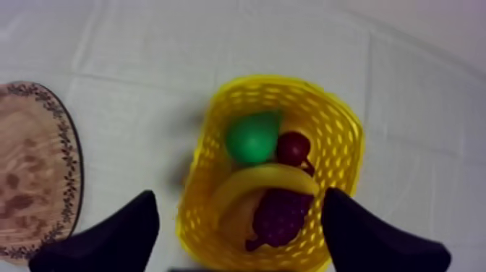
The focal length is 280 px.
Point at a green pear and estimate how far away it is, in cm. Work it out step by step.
Location: (250, 137)
Opposite edges: (253, 113), (253, 165)
Apparent size = 165 - 113 = 52 px
Real size: about 6.1 cm
Distance from the camera = focal length * real size / apparent size = 280 * 6.1 / 52 = 32.8 cm
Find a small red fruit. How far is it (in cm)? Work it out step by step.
Location: (293, 147)
Opposite edges: (292, 165), (303, 135)
Apparent size = sqrt((303 - 292)^2 + (165 - 135)^2) = 32 px
Real size: about 3.9 cm
Distance from the camera = focal length * real size / apparent size = 280 * 3.9 / 32 = 34.1 cm
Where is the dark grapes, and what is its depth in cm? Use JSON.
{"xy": [280, 214], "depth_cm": 32.6}
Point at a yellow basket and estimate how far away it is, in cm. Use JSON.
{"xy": [340, 155], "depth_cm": 33.7}
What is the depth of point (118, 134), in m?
0.365
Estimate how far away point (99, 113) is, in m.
0.365
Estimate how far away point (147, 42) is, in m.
0.384
